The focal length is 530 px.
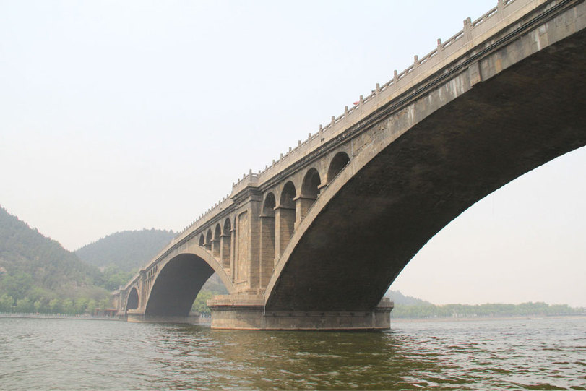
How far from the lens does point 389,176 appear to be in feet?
96.6

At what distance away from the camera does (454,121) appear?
23797 mm

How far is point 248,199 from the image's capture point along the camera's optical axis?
42.4 m

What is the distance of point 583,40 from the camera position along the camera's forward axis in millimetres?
17438

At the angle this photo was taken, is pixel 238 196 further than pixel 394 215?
Yes

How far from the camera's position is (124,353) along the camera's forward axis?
23500 millimetres

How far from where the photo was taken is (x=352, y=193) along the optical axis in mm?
30578

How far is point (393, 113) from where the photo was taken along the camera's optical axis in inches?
1022

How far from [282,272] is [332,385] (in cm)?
2312

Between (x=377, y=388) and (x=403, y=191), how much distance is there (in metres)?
19.8

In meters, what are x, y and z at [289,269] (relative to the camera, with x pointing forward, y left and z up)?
(36.34, 0.25, -5.04)

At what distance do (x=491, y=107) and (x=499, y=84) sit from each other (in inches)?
72.7

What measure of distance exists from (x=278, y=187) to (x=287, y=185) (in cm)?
110

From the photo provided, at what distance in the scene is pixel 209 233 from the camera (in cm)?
5938

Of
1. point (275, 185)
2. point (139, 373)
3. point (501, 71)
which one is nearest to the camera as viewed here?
point (139, 373)

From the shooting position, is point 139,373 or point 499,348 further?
point 499,348

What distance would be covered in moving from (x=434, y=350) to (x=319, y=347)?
5.11 meters

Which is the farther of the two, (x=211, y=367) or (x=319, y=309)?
(x=319, y=309)

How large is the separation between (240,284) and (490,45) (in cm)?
2812

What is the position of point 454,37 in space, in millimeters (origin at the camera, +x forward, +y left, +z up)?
(22406, -6819, 6637)

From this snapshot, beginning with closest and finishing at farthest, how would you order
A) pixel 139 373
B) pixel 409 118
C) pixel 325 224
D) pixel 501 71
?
pixel 139 373 < pixel 501 71 < pixel 409 118 < pixel 325 224

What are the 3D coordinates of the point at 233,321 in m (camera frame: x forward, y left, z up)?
(38.97, 4.34, -9.21)

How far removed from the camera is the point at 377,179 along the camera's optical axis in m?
29.5
